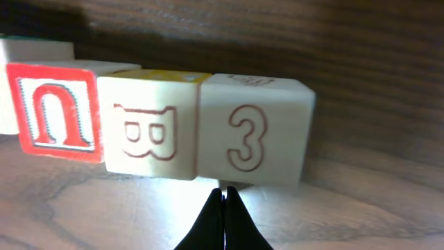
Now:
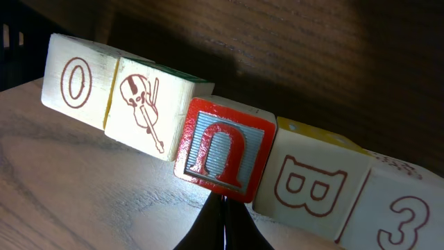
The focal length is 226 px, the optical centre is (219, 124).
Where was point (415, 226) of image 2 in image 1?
[257, 135]
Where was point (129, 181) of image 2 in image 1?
[35, 169]
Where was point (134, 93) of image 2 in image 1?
out of view
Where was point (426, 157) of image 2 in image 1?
[299, 68]
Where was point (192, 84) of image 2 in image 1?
[2, 41]
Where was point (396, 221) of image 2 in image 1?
[239, 136]
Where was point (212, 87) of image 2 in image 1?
[70, 48]
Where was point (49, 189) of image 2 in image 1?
out of view
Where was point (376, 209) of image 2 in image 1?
[217, 128]
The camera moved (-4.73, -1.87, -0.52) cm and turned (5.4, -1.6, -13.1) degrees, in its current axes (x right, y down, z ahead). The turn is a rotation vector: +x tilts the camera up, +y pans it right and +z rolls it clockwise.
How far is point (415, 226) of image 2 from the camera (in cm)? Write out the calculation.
In image 1: (257, 135)
Lens distortion: small
Corrected for the turn = (257, 135) rotated by (-5.4, 1.6, 13.1) degrees = (258, 166)
Shift in x = 258 − 415 = -157 px
Pixels from centre = 258 − 219 = 39 px
Depth = (focal length × move right − pixels from centre × move ahead) ÷ shift = (226 × (-4.73) − 39 × (-0.52)) ÷ (-157) = (-1068.98 − (-20.28)) ÷ (-157) = -1048.7 ÷ (-157) = 6.7 cm
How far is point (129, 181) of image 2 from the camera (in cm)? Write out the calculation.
In image 1: (35, 169)
Lens distortion: small
Corrected for the turn = (35, 169) rotated by (-5.4, 1.6, 13.1) degrees = (35, 148)
Shift in x = 35 − 129 = -94 px
Pixels from centre = 35 − 219 = -184 px
Depth = (focal length × move right − pixels from centre × move ahead) ÷ shift = (226 × (-4.73) − (-184) × (-0.52)) ÷ (-94) = (-1068.98 − 95.68) ÷ (-94) = -1164.66 ÷ (-94) = 12.4 cm
